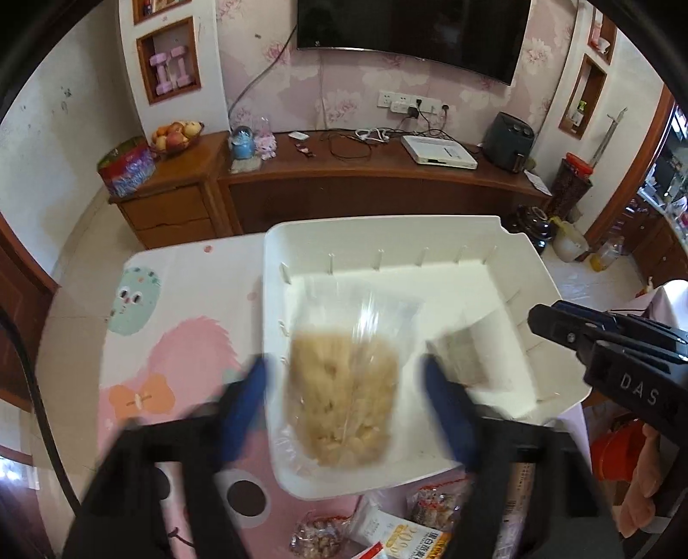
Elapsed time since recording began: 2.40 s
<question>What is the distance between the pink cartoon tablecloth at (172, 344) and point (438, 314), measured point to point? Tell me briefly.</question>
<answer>About 32.9 centimetres apart.</answer>
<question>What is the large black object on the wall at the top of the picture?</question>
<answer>A flat-screen TV</answer>
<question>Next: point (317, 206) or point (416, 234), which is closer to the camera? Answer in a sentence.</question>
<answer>Point (416, 234) is the nearer one.</answer>
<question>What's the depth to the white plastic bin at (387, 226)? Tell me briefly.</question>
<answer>Maybe 28.0 centimetres.</answer>
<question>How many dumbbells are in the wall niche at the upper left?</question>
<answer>Two</answer>
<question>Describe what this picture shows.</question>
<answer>A gripper is over a white plastic bin holding a clear bag of light brown food, on a table with a cartoon cloth in a home living room.</answer>
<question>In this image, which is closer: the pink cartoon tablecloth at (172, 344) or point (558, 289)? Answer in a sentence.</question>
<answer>The pink cartoon tablecloth at (172, 344) is closer to the camera.</answer>
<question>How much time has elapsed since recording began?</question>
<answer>2.40 s</answer>
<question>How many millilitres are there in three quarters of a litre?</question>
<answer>There are 750 millilitres in three quarters of a litre.</answer>
